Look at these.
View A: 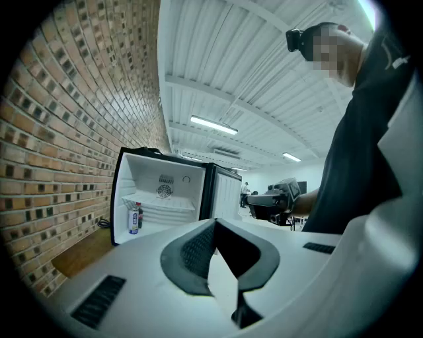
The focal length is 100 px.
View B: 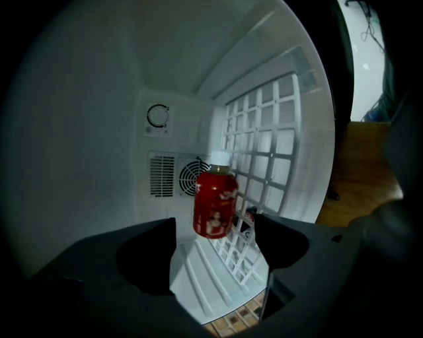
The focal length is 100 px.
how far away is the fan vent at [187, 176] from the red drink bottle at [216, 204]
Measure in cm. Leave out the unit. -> 11
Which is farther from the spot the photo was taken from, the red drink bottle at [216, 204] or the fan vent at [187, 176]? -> fan vent
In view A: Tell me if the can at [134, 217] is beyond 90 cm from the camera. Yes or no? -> no
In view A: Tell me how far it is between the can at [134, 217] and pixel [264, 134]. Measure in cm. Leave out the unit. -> 333
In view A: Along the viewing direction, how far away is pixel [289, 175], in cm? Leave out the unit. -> 408
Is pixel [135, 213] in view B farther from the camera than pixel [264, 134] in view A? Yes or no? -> no
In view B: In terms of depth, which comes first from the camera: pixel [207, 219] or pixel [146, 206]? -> pixel [207, 219]
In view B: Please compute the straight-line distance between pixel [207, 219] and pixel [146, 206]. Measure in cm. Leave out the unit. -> 15
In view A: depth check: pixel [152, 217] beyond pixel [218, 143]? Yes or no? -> no
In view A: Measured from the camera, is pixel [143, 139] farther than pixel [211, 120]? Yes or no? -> no
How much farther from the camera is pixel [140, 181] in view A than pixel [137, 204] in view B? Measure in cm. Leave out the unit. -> 35
